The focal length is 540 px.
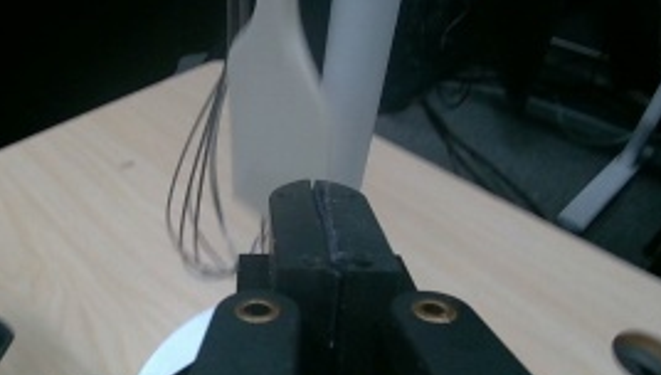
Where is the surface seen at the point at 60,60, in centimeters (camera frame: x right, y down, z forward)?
(-68.6, -32.4, 128.8)

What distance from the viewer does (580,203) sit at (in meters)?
1.50

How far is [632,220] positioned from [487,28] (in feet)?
2.65

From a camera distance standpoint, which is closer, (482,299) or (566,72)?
(482,299)

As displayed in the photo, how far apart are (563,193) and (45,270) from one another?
1471mm

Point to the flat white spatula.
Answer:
(275,107)

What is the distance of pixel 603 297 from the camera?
17.38 inches

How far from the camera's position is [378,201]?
19.67 inches

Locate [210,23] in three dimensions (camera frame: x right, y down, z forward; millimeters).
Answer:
(-393, -537, 1722)

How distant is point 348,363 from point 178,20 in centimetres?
166.7

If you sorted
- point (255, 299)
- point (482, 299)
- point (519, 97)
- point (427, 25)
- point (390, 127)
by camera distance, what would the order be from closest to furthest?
point (255, 299)
point (482, 299)
point (519, 97)
point (390, 127)
point (427, 25)

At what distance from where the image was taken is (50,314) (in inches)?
14.48

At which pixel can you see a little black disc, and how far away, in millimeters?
(654, 361), 406 millimeters

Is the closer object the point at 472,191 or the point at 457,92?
the point at 472,191

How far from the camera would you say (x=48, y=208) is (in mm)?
454

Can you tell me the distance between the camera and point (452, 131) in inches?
69.63

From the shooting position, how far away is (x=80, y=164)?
19.93 inches

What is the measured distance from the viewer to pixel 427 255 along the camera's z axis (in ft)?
1.49

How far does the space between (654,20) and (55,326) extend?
2.01m
